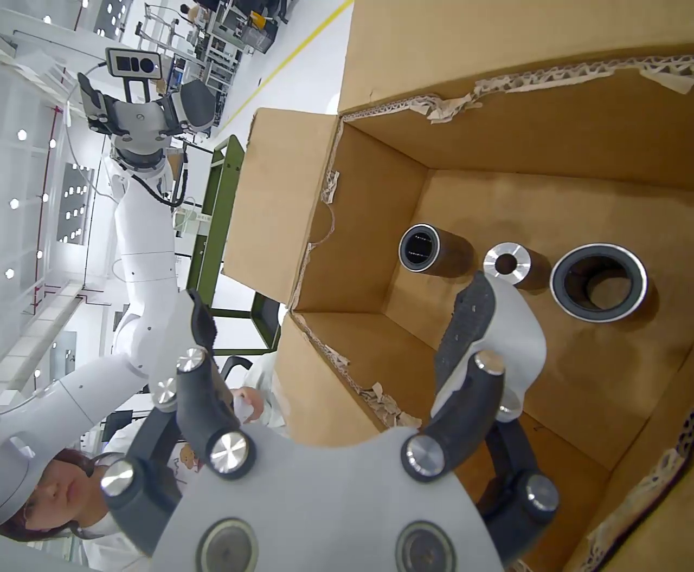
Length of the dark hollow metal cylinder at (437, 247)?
0.084 m.
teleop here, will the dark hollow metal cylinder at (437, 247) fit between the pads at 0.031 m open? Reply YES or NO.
NO.
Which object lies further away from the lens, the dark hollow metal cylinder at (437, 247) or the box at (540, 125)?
The dark hollow metal cylinder.
